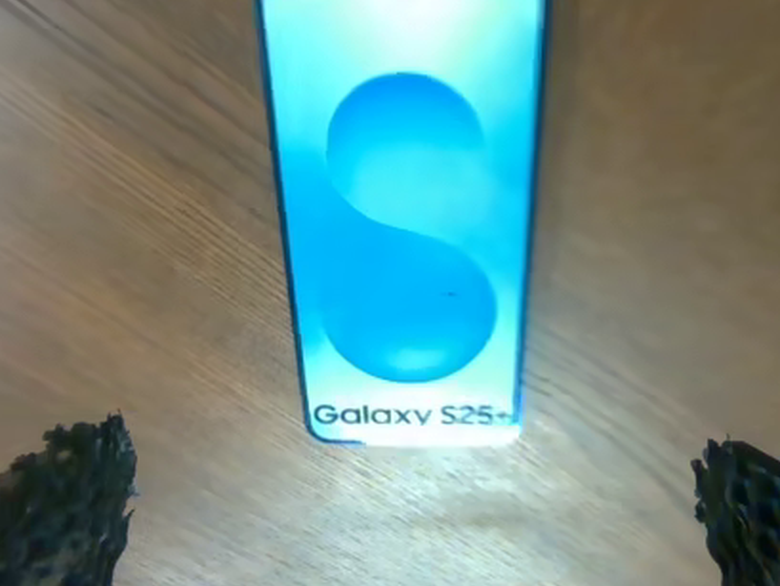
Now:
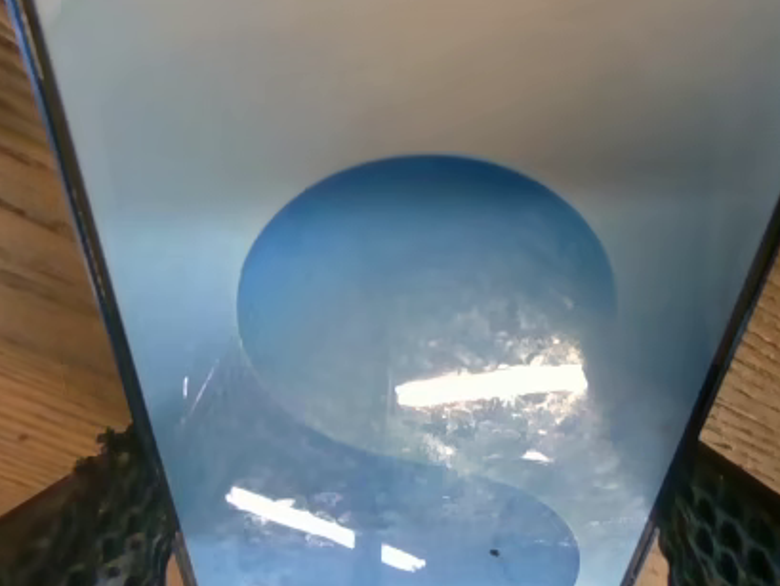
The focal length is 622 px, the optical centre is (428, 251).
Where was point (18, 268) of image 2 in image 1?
[195, 128]
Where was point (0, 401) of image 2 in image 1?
[162, 199]
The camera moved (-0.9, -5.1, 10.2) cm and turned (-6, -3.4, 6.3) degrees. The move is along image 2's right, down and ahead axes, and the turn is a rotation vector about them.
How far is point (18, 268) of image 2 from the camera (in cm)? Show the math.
In image 1: (195, 128)
Lens distortion: small
Corrected for the turn = (195, 128) rotated by (6, 3.4, -6.3) degrees = (216, 87)
Disparity in x = 216 − 18 = 198 px
Pixels from centre = 216 − 428 = -212 px
Depth = (focal length × move right − pixels from centre × move ahead) ÷ disparity = (622 × (-0.9) − (-212) × 10.2) ÷ 198 = (-559.8 − (-2162.4)) ÷ 198 = 1602.6 ÷ 198 = 8.1 cm
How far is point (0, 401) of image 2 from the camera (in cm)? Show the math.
In image 1: (162, 199)
Lens distortion: small
Corrected for the turn = (162, 199) rotated by (6, 3.4, -6.3) degrees = (194, 162)
Disparity in y = 162 − 401 = -239 px
Pixels from centre = 162 − 251 = -89 px
Depth = (focal length × move down − pixels from centre × move ahead) ÷ disparity = (622 × (-5.1) − (-89) × 10.2) ÷ (-239) = (-3172.2 − (-907.8)) ÷ (-239) = -2264.4 ÷ (-239) = 9.5 cm
